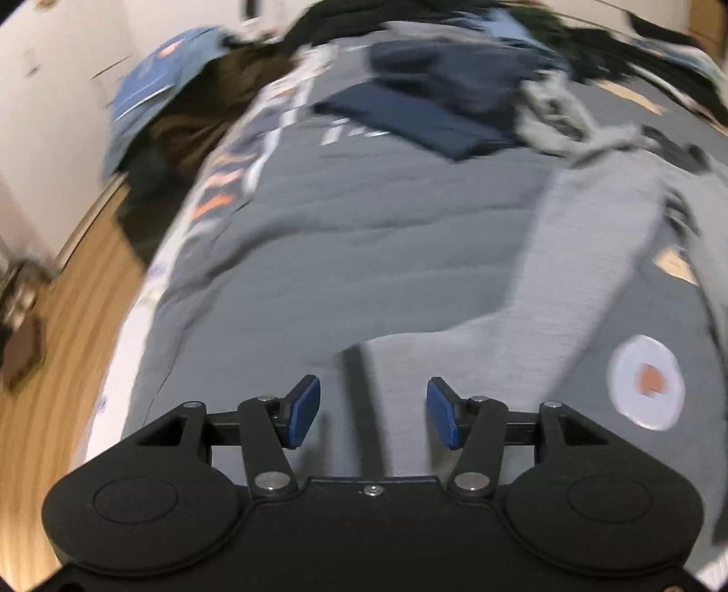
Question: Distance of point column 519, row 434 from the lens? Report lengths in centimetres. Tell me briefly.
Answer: Estimated at 8.4 cm.

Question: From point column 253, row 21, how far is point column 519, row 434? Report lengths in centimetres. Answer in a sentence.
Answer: They're about 200.2 cm apart.

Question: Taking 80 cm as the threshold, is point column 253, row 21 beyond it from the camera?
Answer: yes

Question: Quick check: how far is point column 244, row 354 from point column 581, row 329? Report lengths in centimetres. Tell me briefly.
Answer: 23.5 cm or so.

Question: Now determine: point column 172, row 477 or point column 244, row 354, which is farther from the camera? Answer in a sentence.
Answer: It would be point column 244, row 354.

